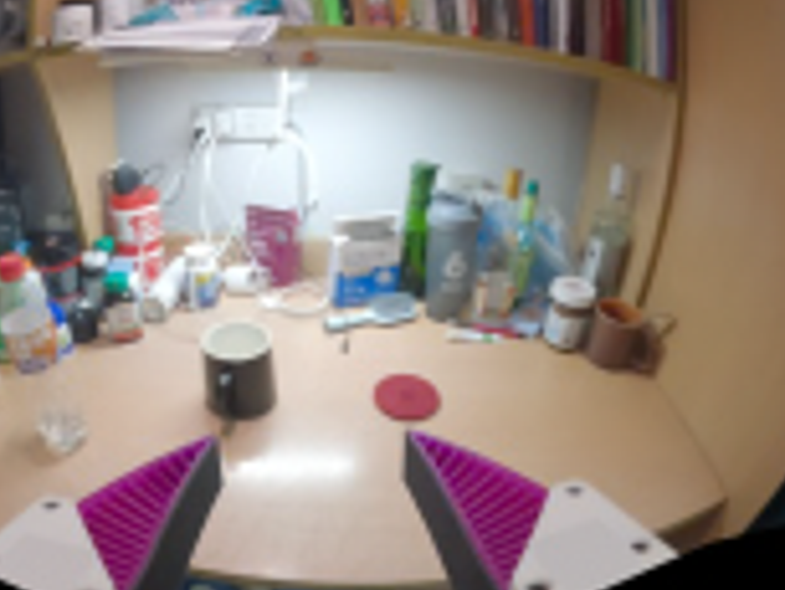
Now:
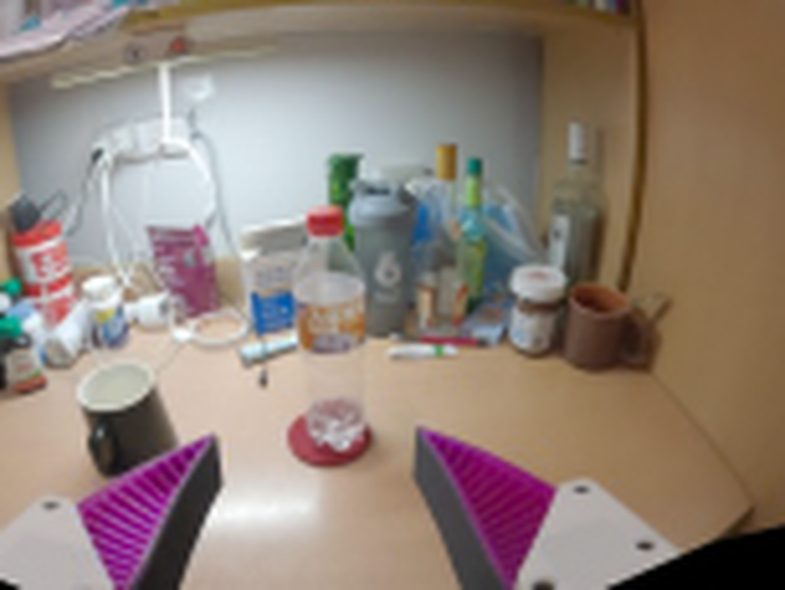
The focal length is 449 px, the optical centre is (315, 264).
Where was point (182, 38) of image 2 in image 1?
[311, 52]
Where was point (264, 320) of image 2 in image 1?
[344, 296]
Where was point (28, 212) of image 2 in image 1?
[130, 178]
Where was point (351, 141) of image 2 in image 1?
[430, 149]
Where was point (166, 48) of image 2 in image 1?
[297, 58]
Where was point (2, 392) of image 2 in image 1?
[95, 341]
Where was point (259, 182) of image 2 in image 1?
[340, 174]
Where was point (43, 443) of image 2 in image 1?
[147, 387]
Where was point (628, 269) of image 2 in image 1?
[646, 289]
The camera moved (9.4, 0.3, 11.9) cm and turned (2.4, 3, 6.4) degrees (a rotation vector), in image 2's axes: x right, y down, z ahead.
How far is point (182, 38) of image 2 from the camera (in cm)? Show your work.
Same point in image 1: (311, 52)
Lens distortion: too large to triangulate
Depth ≈ 48.1 cm
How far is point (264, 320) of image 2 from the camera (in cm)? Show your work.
Same point in image 1: (344, 296)
Lens distortion: small
Without the rotation = (344, 296) rotated by (-2.4, -3, -6.4) degrees = (325, 313)
Shift in x = 325 - 264 = 61 px
Pixels from centre = 325 - 315 = 10 px
Depth = (focal length × move right - pixels from centre × move ahead) / shift = (449 × 9.4 - 10 × 11.9) / 61 = (4220.6 - 119) / 61 = 4101.6 / 61 = 67.2 cm
